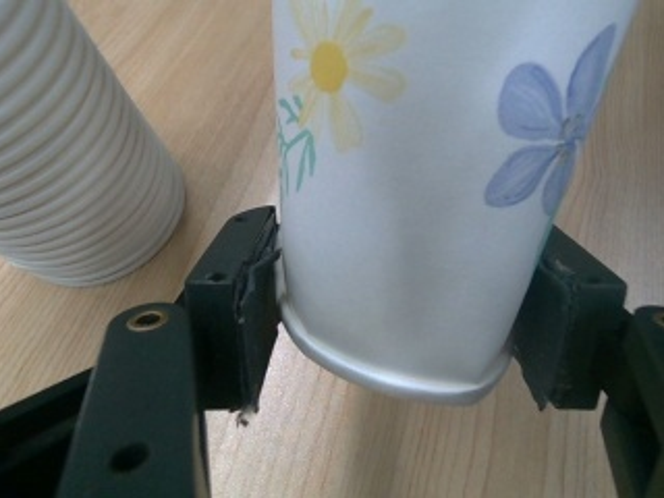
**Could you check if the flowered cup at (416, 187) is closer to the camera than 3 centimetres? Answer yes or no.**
No

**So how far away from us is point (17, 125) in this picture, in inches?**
About 4.7 inches.

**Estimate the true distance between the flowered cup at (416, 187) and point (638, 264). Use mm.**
Best guess: 152 millimetres.

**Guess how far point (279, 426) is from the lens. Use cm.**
I'd estimate 15.0 centimetres.

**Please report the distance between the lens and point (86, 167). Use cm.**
About 14.0 centimetres.

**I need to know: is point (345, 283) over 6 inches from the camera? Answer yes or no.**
No

